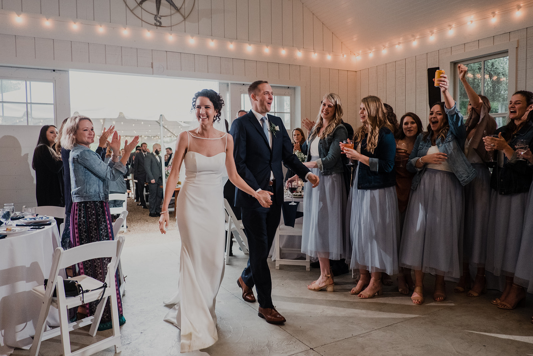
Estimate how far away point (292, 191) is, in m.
4.52
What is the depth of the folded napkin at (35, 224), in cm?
300.8
